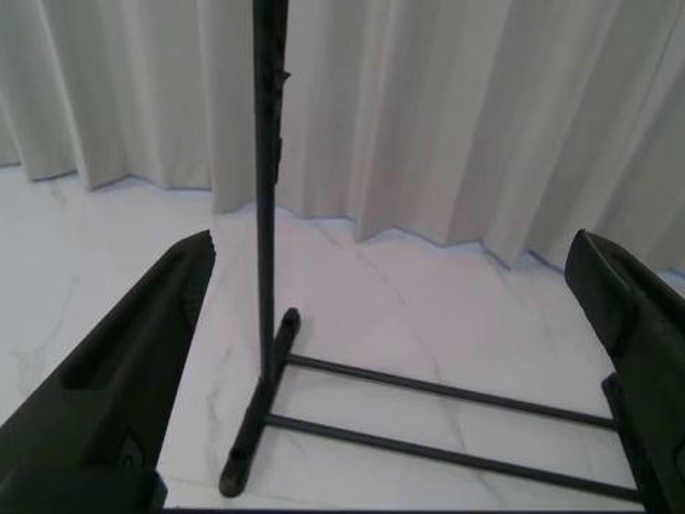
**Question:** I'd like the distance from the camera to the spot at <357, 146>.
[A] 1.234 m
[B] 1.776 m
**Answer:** A

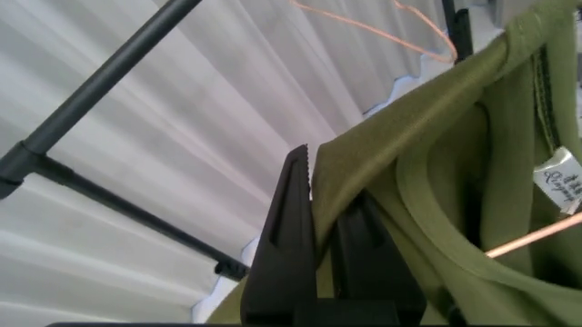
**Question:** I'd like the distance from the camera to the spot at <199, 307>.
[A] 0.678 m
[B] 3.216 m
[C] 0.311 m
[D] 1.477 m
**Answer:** D

